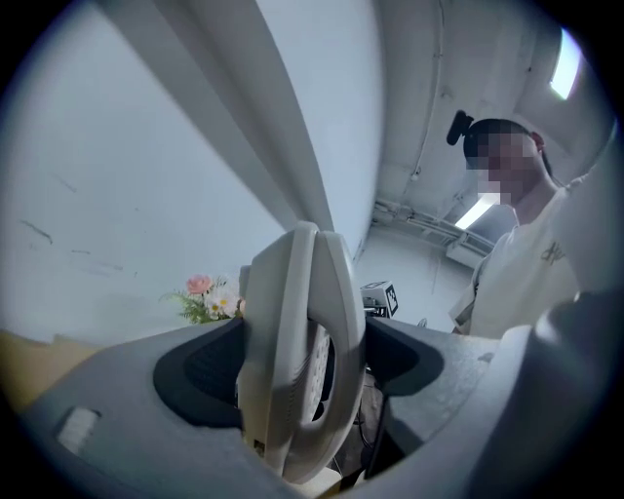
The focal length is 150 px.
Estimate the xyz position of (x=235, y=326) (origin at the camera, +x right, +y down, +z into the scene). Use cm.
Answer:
(-5.2, 5.4, 8.7)

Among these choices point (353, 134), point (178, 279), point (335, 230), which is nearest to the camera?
point (178, 279)

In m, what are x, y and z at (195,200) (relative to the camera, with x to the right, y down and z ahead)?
(-0.285, -0.120, 0.299)

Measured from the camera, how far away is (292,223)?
2.396 ft

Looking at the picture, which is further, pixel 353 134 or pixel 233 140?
pixel 353 134

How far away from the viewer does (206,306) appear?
0.209 meters

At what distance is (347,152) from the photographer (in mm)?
604

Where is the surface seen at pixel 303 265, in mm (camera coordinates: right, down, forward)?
(-5, 11, 92)

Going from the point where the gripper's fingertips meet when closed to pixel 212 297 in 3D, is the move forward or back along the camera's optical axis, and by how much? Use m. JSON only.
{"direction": "forward", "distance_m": 0.106}

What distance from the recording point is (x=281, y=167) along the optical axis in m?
0.503

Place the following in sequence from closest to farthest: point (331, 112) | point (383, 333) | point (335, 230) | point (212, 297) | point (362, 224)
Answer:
point (383, 333) → point (212, 297) → point (331, 112) → point (335, 230) → point (362, 224)

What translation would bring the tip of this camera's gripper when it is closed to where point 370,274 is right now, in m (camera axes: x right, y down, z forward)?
(1.327, 0.520, 3.024)

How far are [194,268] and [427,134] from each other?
2274 mm

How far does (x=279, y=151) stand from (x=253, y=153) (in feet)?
0.303

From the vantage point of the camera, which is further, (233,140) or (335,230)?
(335,230)

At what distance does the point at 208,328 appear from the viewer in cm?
7.6

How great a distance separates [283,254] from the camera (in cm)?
9.9

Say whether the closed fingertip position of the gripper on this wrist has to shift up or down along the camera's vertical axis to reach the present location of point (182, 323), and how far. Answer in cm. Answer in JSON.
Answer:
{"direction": "down", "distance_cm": 17.9}

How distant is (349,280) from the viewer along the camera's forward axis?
89mm

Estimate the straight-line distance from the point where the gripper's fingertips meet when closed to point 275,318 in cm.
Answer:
3.9

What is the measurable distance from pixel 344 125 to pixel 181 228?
2.179 ft

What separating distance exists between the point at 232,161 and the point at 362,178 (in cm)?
96.9

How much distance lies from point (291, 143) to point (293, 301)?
1.503 feet

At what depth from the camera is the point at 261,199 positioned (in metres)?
0.495

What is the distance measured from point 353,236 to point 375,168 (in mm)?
871

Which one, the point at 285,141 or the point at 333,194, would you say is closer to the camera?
the point at 285,141

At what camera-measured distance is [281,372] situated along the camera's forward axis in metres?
0.070
